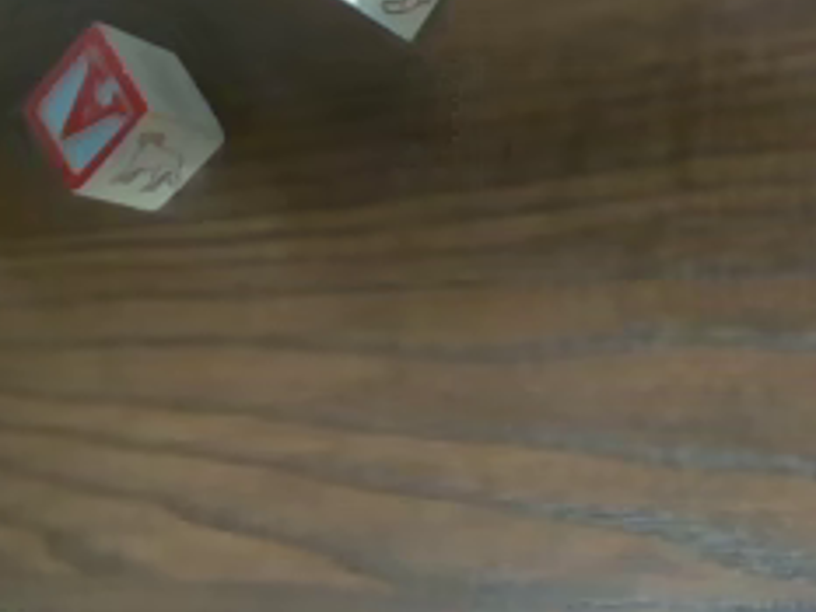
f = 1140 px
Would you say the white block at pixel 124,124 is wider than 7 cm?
no
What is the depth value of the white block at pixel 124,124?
26.3 cm
